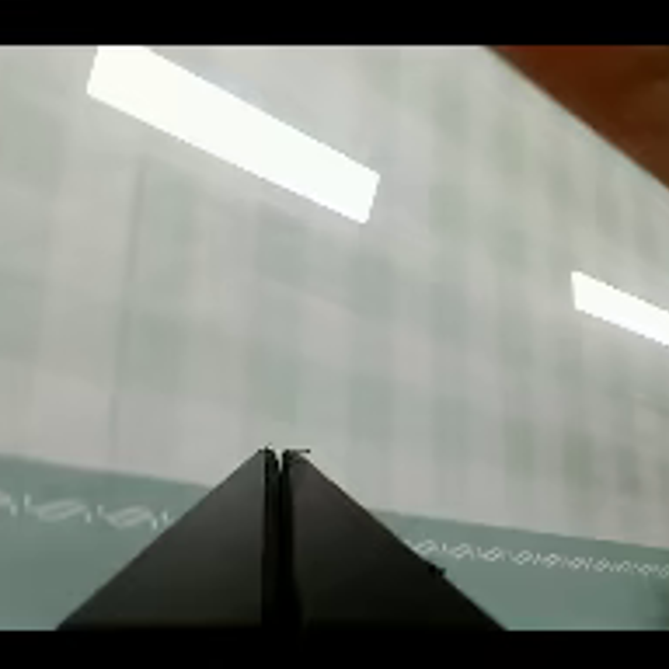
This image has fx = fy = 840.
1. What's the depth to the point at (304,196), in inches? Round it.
~20 in.
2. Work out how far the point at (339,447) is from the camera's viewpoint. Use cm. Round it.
~48 cm.
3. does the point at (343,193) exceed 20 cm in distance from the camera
Yes.
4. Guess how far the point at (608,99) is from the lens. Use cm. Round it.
~78 cm.
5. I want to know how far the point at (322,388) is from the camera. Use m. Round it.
~0.48 m.
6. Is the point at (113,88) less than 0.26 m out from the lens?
No.
